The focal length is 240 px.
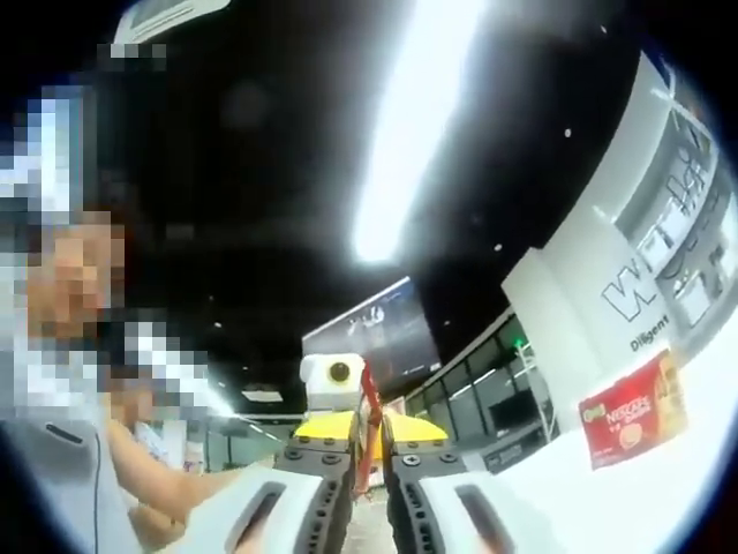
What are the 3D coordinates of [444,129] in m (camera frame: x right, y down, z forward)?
(0.560, -1.283, 1.455)

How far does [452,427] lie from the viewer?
4.244 metres

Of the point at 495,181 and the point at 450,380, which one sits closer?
the point at 495,181

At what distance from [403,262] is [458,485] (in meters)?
2.450

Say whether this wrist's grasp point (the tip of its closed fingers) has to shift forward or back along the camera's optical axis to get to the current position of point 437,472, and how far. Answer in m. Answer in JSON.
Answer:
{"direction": "back", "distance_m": 0.068}

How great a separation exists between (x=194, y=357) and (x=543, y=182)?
5.285 m

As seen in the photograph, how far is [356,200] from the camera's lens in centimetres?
190.0

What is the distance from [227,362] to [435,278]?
342.4 centimetres

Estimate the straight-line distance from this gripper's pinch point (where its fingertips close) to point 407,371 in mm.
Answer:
622

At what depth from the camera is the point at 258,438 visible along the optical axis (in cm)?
421.8

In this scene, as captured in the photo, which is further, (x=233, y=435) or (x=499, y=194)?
(x=233, y=435)

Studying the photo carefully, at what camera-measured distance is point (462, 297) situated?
9.728ft

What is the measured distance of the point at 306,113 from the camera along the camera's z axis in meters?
1.299

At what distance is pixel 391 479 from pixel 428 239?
2344 millimetres

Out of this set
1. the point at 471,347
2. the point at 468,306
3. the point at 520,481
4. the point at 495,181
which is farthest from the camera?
the point at 471,347

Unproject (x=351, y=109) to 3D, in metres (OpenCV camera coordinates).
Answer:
(-0.135, -1.330, 1.317)

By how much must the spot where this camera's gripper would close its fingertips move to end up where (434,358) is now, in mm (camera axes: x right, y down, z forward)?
(174, 116, 551)

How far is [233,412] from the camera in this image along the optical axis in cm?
440.0

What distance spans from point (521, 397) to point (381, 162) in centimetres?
352.9

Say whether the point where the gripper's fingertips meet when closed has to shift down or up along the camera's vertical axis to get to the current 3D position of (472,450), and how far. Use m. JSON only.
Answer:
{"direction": "down", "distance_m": 1.339}

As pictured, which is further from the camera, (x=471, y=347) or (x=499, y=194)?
(x=471, y=347)

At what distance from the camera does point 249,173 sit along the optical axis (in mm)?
1568

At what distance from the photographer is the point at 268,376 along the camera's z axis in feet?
12.699

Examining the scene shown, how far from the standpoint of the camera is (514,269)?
261.9cm

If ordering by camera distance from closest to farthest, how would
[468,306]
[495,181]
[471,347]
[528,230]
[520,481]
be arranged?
[520,481] → [495,181] → [528,230] → [468,306] → [471,347]

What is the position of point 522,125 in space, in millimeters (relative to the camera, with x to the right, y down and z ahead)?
(1272, -1454, 1337)

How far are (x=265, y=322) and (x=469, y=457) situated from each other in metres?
2.727
